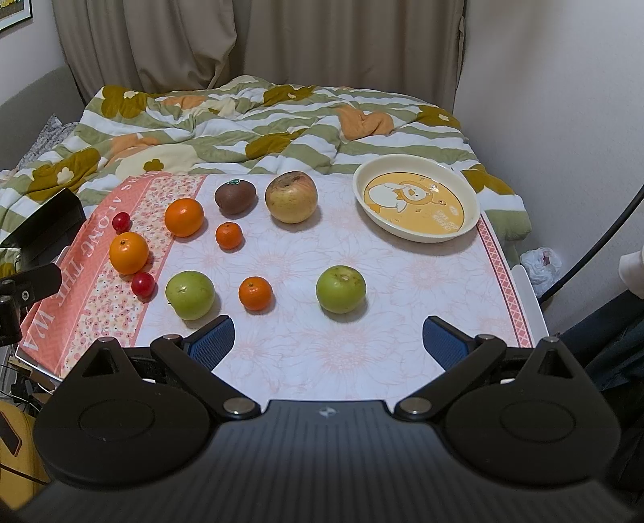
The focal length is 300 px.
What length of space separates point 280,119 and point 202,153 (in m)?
0.33

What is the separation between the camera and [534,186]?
80.7 centimetres

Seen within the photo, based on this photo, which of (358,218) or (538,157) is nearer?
(358,218)

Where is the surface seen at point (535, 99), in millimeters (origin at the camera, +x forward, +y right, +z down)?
(718, 689, -489)

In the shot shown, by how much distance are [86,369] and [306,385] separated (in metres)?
0.24

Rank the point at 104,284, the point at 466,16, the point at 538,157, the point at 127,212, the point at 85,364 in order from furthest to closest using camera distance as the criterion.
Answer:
the point at 466,16 → the point at 538,157 → the point at 127,212 → the point at 104,284 → the point at 85,364

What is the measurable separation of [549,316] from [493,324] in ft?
2.09

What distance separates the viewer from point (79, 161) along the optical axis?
2.630 ft

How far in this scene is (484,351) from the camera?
0.08 meters

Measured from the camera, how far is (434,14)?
107.3 cm

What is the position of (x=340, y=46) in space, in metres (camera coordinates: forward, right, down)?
(1.251, 0.073, -0.999)

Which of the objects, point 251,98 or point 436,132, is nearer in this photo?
point 436,132

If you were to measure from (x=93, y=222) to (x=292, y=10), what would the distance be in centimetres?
133.0

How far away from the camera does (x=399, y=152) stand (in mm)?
930

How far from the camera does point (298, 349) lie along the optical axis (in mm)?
301

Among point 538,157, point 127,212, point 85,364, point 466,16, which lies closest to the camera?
point 85,364

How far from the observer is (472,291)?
1.161ft

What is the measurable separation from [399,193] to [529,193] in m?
0.69

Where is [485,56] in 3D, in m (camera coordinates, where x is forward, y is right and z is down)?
(0.947, 0.674, -0.809)

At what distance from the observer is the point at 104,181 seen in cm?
76.2

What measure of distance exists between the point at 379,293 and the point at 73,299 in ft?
1.40

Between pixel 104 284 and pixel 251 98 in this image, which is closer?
pixel 104 284

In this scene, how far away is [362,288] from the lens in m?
0.31
